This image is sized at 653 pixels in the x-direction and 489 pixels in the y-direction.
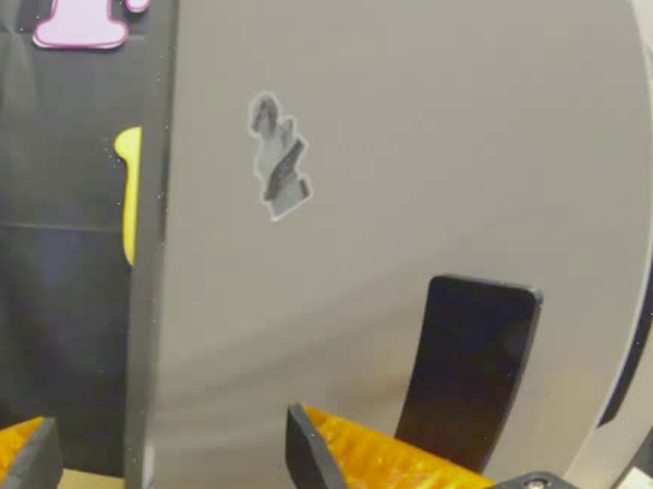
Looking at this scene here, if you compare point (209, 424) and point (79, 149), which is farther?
point (79, 149)

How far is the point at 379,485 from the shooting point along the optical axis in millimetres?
106

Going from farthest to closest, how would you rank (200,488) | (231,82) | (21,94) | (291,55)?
(21,94), (200,488), (231,82), (291,55)

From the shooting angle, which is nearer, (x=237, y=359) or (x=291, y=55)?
(x=291, y=55)

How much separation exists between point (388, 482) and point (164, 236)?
24.1 centimetres

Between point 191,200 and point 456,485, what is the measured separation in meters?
0.234

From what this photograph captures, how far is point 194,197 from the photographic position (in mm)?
277

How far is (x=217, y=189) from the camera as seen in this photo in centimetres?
26.2

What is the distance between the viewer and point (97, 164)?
754mm

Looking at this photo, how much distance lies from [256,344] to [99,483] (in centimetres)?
78.8

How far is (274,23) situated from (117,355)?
72.3cm

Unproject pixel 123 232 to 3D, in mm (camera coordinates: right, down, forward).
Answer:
(-341, -19, 766)

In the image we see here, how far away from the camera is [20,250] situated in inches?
27.58

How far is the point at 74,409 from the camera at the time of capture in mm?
745

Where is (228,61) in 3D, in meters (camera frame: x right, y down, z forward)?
(-0.051, -0.116, 0.249)

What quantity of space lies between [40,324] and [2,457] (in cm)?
74.2

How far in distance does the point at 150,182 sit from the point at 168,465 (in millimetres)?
232

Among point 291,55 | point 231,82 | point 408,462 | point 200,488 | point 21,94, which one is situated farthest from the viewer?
point 21,94

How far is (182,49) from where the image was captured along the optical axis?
11.00 inches

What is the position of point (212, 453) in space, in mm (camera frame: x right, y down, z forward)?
(-58, 149, 272)

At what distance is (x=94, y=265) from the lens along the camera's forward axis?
749mm

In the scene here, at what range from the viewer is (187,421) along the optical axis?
0.289 m

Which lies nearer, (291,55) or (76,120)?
(291,55)
